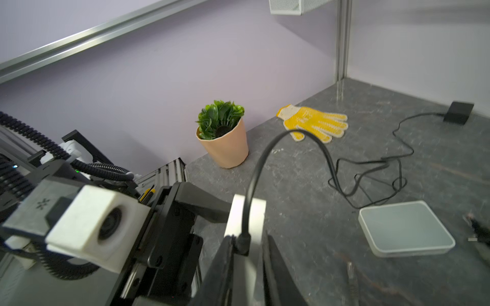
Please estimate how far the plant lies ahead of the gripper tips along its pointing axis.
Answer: Still 0.378 m.
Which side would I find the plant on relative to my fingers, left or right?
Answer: From what I can see, left.
